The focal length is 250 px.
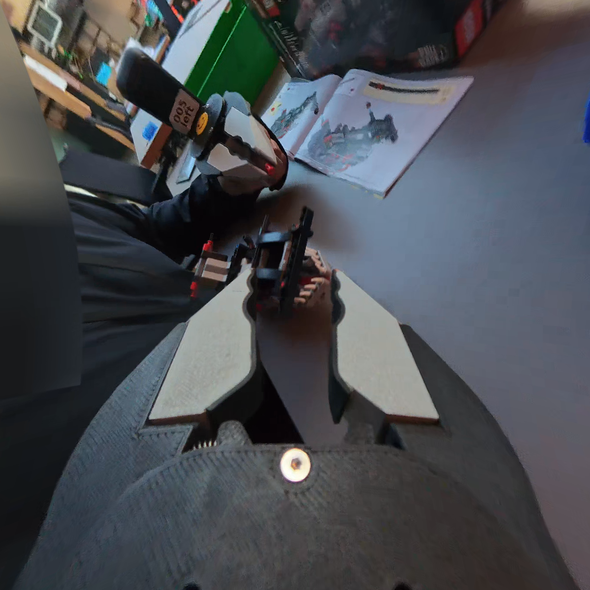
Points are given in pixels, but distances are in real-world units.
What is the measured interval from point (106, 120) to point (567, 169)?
4.543m

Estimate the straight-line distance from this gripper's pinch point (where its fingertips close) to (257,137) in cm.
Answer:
16.1

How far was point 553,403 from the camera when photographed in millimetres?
140

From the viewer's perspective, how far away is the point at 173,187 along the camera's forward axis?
0.792 metres

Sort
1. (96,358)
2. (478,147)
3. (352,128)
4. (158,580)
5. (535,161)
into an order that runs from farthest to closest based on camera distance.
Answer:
(352,128)
(96,358)
(478,147)
(535,161)
(158,580)

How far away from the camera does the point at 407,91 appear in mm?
280

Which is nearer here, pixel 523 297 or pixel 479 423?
pixel 479 423

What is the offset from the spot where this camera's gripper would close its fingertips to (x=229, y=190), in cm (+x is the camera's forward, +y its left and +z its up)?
(20.3, 9.4, 13.7)

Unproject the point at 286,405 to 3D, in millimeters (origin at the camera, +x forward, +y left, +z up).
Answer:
(259, 9, -116)

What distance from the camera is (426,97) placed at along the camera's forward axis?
0.262 meters

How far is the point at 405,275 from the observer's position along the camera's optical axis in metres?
0.219

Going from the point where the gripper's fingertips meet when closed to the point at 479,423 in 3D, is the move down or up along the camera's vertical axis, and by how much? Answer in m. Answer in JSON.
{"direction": "down", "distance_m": 0.046}

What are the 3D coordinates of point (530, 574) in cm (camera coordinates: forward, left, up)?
(3.8, -3.6, -4.3)

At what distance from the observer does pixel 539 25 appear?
21.0 cm

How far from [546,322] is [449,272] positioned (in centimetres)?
6.5

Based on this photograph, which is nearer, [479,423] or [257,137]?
[479,423]

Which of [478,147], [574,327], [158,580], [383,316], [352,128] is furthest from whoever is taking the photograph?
[352,128]

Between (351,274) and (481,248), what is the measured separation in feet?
0.358

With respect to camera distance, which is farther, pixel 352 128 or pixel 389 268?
pixel 352 128

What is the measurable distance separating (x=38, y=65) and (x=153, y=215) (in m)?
5.774

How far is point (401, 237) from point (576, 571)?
22.1 centimetres

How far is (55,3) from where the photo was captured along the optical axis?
13.714ft

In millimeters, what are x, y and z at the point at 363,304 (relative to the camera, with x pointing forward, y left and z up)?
(105, -29, -4)

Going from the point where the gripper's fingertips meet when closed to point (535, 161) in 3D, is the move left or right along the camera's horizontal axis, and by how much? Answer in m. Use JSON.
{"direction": "right", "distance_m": 0.177}

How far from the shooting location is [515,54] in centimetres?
21.5

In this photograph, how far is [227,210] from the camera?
16.26 inches

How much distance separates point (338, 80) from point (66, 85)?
5709mm
